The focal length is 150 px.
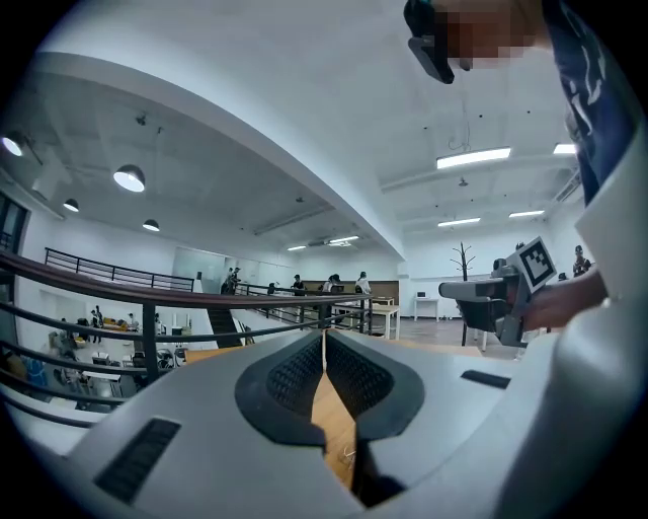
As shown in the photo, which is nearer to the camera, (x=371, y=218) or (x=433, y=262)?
(x=371, y=218)

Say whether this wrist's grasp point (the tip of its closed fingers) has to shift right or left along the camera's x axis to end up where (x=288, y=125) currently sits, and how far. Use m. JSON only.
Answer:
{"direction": "left", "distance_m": 0.320}

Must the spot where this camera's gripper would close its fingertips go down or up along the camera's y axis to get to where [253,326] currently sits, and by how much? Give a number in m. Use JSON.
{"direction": "down", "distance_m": 2.097}

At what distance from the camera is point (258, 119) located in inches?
35.03

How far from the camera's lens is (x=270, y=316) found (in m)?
4.180

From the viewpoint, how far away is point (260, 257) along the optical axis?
6.432 metres

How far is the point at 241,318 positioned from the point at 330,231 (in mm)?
4661

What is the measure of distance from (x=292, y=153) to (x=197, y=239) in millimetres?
5384

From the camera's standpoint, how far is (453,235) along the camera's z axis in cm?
419.3

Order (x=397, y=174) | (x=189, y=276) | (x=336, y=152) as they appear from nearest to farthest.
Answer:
(x=336, y=152) < (x=397, y=174) < (x=189, y=276)

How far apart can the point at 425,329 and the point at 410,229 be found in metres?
3.436

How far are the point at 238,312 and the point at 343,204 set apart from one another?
5347 mm

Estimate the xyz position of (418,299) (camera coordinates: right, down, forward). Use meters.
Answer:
(3.258, 1.448, 4.562)

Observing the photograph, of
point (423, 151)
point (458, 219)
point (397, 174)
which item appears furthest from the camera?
point (458, 219)

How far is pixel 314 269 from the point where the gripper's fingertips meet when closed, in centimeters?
675.8

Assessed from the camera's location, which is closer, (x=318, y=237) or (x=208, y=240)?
(x=208, y=240)

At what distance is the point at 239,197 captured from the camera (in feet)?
12.848

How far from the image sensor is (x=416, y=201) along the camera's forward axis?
3.757 metres

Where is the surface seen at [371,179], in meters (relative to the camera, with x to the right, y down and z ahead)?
(1.014, -1.584, 2.887)

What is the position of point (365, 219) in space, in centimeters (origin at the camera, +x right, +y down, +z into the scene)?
(67.1, -58.0, 230.0)

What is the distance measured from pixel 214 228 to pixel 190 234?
2.885 feet

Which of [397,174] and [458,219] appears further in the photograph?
[458,219]

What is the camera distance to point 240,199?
13.174 ft

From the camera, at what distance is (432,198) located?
3.513 meters

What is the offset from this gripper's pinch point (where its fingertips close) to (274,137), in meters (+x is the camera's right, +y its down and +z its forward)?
(-0.384, -1.010, 0.907)

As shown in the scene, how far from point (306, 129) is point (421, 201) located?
3806mm

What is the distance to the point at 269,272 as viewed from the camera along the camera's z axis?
21.103 feet
